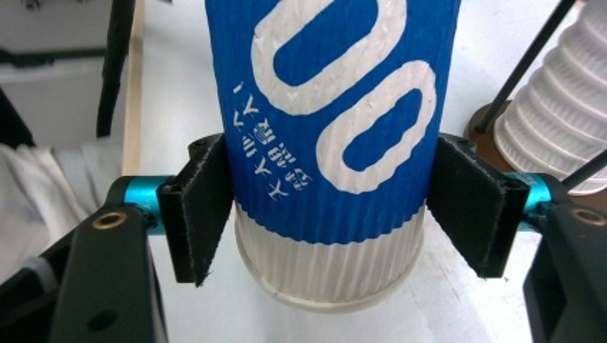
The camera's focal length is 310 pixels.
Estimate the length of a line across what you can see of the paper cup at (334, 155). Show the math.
Physical size: about 5.9 cm
Edge pixels: (229, 155), (433, 155)
Size in pixels = 433 - 229 = 204 px
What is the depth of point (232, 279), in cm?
16.9
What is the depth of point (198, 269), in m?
0.08
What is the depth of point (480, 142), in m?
0.22
